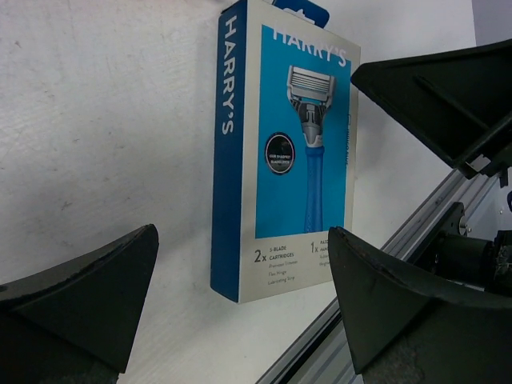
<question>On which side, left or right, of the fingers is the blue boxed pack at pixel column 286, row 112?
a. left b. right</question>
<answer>b</answer>
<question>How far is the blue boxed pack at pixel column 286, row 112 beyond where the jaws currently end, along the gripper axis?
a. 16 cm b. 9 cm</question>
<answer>b</answer>
